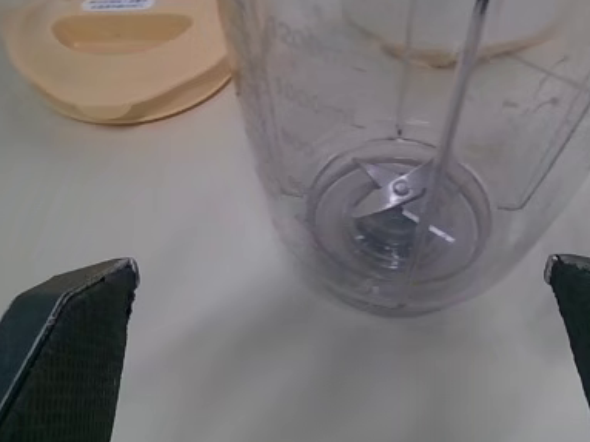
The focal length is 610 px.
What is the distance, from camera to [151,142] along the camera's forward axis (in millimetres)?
296

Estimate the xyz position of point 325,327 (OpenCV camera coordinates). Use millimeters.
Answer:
(12, 40, 223)

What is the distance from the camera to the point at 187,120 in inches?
12.07

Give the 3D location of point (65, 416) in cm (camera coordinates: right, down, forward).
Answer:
(-2.7, 2.3, 6.9)

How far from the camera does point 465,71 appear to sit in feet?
0.373

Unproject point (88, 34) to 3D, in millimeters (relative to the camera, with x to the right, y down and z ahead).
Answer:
(-110, -99, 322)

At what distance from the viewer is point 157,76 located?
0.975 ft

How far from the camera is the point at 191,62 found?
30.4cm

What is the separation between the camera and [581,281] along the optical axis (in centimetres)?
9.3

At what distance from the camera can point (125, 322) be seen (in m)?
0.094

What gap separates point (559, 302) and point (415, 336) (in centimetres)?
12.2

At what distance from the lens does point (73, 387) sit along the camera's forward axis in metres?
0.072

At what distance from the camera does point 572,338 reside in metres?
0.097
